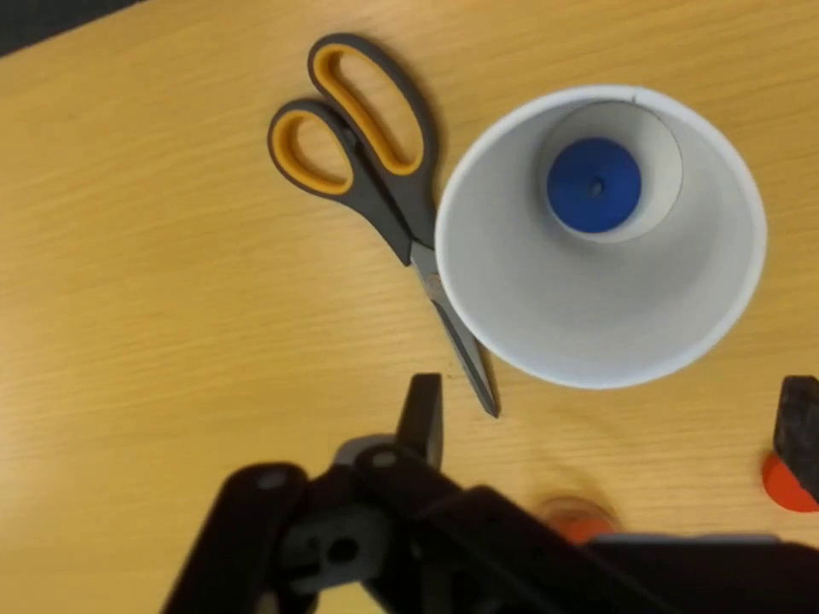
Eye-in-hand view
### After a vertical flip (top swapped with bottom), which half of the image would the cup be in, left or right?
right

### If only the right half of the picture were kept, would the cup be cropped out?
no

